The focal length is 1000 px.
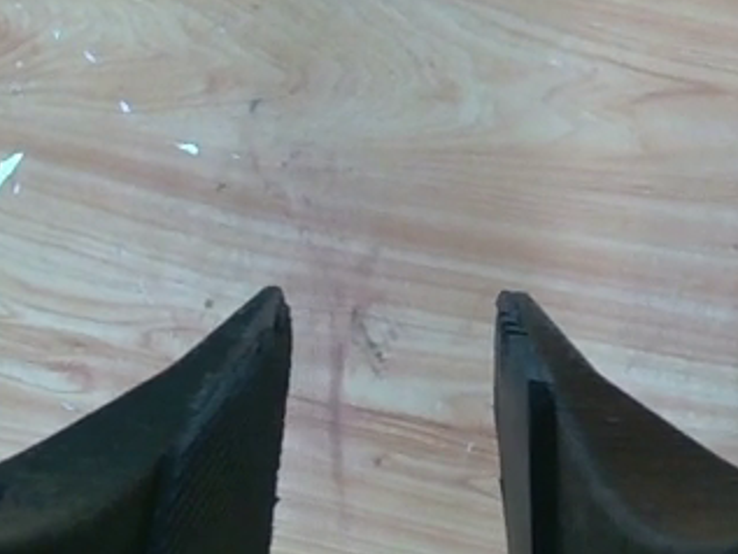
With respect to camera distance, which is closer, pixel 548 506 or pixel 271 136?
pixel 548 506

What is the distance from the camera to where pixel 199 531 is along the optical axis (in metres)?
0.093

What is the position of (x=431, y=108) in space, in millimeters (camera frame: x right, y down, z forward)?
(20, -54, 314)

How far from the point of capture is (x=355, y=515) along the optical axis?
32.3cm

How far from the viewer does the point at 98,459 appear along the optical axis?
3.44 inches

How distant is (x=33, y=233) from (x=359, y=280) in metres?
0.111

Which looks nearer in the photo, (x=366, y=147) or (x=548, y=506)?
(x=548, y=506)

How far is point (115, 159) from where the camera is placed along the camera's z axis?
1.094ft

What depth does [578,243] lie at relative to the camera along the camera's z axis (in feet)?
1.010

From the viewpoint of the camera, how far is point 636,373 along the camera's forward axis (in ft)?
1.004

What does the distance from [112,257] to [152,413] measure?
0.244 metres

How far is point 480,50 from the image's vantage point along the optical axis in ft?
1.021

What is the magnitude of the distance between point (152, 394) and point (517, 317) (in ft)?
0.164

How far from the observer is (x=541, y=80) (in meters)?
0.308

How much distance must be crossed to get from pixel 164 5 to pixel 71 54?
0.036m

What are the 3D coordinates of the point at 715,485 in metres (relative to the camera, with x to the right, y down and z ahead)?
(0.027, 0.016, 0.079)

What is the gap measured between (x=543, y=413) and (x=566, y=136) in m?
0.222

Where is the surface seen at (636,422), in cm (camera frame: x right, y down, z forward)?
(2.5, 1.4, 9.5)

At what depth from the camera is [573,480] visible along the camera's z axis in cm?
8.0

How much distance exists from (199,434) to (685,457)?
4.3cm
